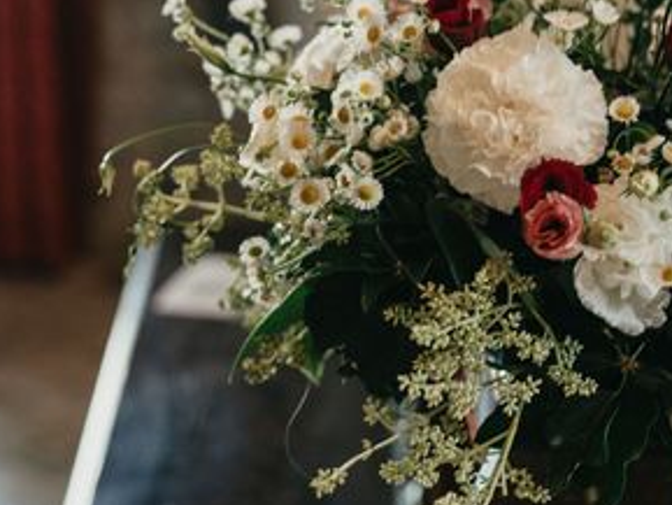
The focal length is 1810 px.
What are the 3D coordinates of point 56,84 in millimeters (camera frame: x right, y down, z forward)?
(-709, -427, 4663)

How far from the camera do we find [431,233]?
3.88 feet

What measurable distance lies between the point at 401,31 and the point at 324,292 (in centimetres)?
18

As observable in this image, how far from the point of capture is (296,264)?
120cm

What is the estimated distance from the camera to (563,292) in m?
1.14

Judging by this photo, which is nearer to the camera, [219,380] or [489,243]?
[489,243]

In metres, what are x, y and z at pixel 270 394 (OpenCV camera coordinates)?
(-0.09, 0.19, 2.44)

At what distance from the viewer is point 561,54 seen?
1.09m

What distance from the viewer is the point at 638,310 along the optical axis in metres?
1.10

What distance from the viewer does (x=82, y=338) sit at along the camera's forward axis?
4.35m

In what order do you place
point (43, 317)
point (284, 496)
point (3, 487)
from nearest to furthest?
point (284, 496) → point (3, 487) → point (43, 317)

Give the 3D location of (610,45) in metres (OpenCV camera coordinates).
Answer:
(0.19, -0.14, 1.22)

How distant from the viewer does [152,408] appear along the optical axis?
238cm

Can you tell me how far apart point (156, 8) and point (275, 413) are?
8.14 ft

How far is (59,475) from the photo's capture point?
360cm

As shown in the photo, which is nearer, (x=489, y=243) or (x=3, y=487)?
(x=489, y=243)

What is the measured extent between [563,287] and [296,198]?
18 centimetres

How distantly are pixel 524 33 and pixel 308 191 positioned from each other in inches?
6.7

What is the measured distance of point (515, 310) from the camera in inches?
44.6

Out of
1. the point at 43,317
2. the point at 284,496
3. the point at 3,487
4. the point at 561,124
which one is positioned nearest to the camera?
the point at 561,124

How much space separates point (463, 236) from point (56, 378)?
10.1 feet

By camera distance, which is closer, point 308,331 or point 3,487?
point 308,331

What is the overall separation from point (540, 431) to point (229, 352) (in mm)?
1425
